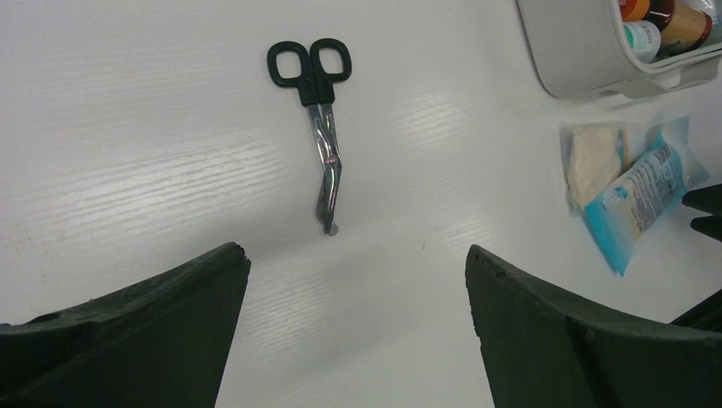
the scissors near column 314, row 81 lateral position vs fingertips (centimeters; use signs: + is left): 3.5
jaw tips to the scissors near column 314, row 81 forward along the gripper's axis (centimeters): 16.2
